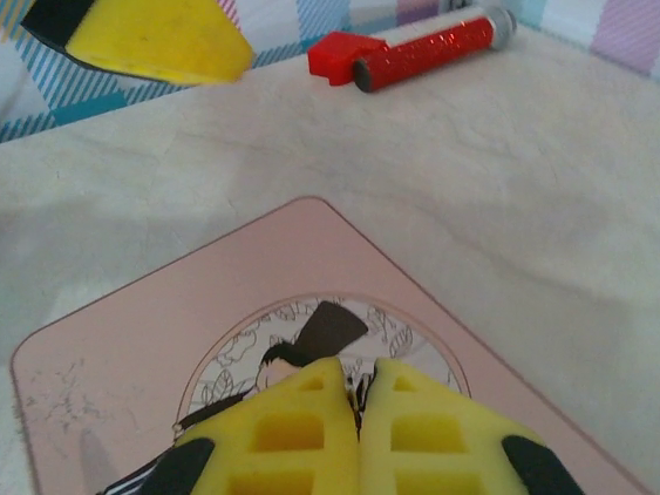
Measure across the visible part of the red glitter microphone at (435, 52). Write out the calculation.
True span ≈ 3.8 cm
Edges: (429, 35), (440, 66)
Apparent span = √((440 - 429)² + (66 - 35)²) = 33 px
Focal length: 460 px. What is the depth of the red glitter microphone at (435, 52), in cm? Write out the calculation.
Depth = focal length × true span / apparent span = 460 × 3.8 / 33 = 53.0 cm
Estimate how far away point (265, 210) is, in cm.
39.9
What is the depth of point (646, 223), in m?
0.366
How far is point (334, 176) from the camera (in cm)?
42.8
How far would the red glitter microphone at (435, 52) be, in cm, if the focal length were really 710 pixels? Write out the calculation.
Depth = focal length × true span / apparent span = 710 × 3.8 / 33 = 81.8 cm
